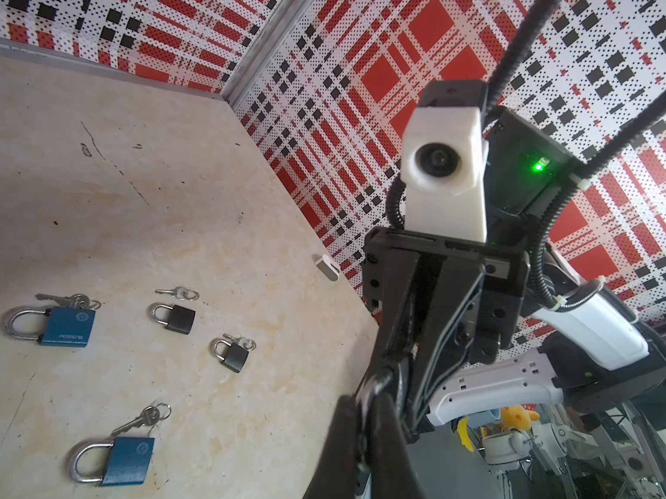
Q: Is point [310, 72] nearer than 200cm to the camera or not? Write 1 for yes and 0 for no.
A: 1
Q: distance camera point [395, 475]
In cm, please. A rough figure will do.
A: 6cm.
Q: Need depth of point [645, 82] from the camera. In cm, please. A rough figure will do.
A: 45cm.
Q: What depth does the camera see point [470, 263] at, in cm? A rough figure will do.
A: 15cm.
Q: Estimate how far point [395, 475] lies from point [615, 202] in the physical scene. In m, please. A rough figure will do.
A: 0.72m.
